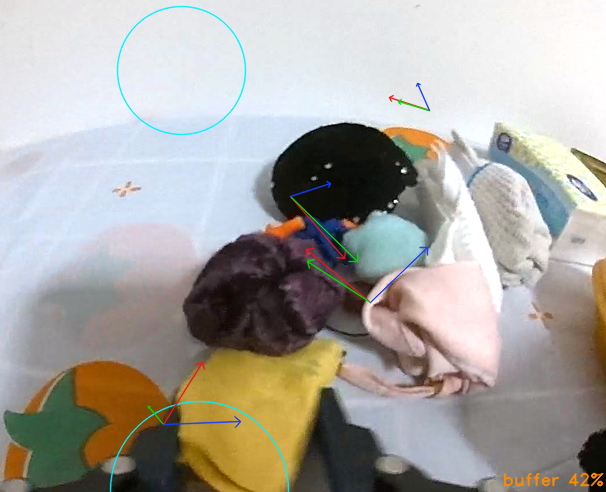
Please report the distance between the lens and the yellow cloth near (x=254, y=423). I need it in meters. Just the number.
0.099
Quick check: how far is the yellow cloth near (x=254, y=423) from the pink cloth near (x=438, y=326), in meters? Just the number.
0.074
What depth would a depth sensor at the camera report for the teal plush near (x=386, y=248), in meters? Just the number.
0.161
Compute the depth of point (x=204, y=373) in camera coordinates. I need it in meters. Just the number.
0.114
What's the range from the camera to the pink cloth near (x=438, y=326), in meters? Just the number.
0.123
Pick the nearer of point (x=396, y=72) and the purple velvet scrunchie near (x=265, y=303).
purple velvet scrunchie near (x=265, y=303)
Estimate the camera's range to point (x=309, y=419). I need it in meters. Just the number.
0.105
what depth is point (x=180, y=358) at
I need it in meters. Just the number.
0.137
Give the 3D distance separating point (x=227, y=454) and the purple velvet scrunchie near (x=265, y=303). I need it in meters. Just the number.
0.053
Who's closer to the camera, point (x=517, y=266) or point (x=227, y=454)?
point (x=227, y=454)
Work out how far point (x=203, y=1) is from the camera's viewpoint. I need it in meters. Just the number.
0.270
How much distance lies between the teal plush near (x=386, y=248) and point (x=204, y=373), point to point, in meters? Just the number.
0.096
